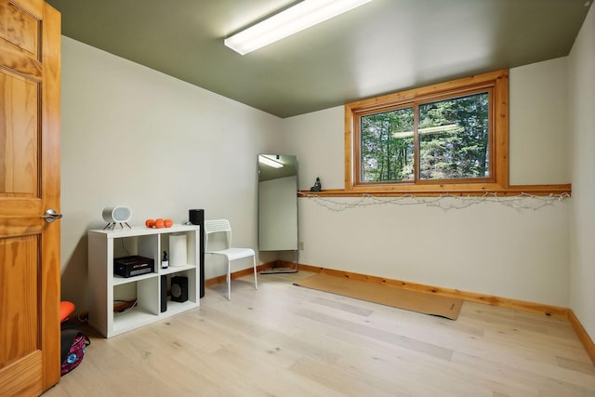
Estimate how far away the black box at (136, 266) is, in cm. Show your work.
Edge pixels: (113, 268), (154, 262)
Actual size ≈ 34.5 cm
Apparent size = sqrt((154 - 113)^2 + (268 - 262)^2) = 41 px
Focal length ≈ 280 px
Distance = focal length * actual size / apparent size = 280 * 34.5 / 41 = 235.6 cm
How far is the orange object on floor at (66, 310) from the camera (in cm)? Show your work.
Edge pixels: (62, 300), (62, 322)
Actual size ≈ 15.0 cm
Apparent size = 322 - 300 = 22 px
Distance = focal length * actual size / apparent size = 280 * 15.0 / 22 = 190.9 cm
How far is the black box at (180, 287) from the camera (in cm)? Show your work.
Edge pixels: (179, 275), (179, 302)
Actual size ≈ 26.6 cm
Apparent size = 302 - 275 = 27 px
Distance = focal length * actual size / apparent size = 280 * 26.6 / 27 = 275.9 cm
